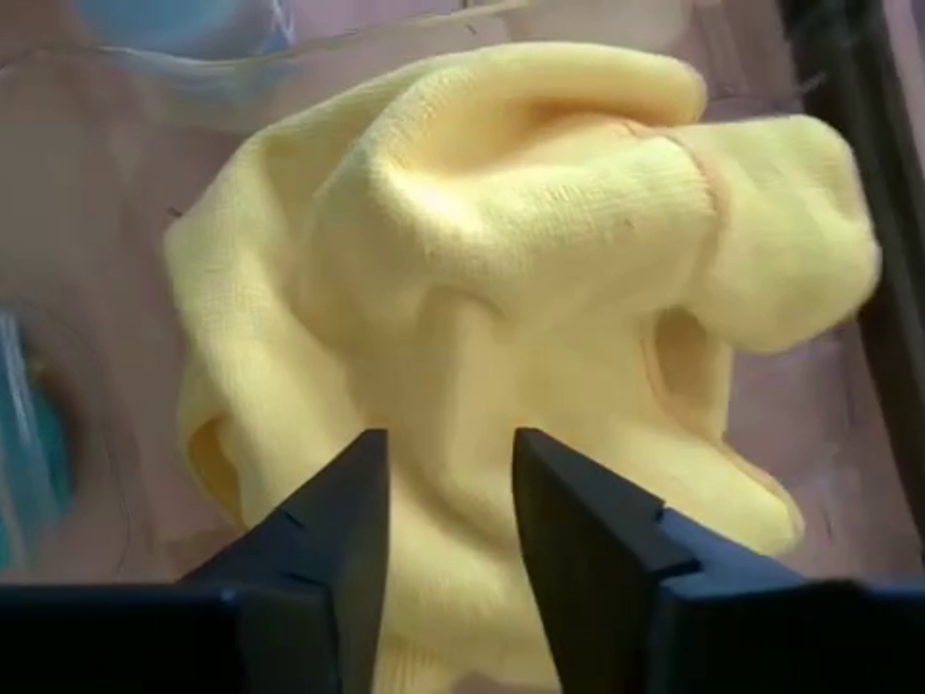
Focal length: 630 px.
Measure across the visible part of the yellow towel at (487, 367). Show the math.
Physical size: about 16.3 cm
Edge pixels: (182, 392), (797, 342)
Size in the image = sqrt((797 - 182)^2 + (392 - 342)^2) = 617 px
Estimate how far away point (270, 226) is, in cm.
15.6
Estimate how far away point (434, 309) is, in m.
0.136
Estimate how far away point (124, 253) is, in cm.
23.0
